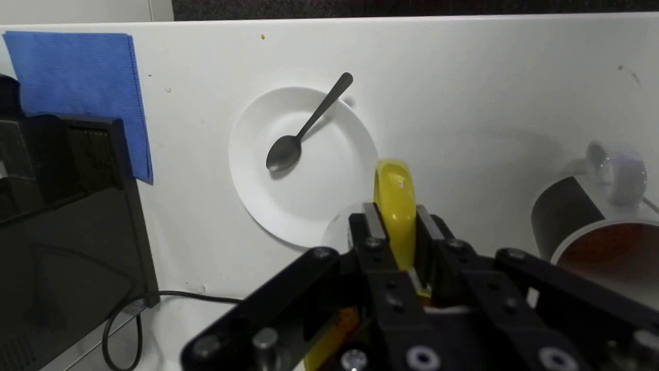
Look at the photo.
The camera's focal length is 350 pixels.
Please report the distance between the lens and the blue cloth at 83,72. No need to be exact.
Estimated at 48 centimetres.

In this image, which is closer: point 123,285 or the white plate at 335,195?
Going with the white plate at 335,195.

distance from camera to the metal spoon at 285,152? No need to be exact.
Around 39 centimetres.

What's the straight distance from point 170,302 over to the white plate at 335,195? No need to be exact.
Approximately 38 centimetres.

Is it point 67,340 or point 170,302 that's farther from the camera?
Looks like point 170,302.

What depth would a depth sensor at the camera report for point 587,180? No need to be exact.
About 29 centimetres from the camera.

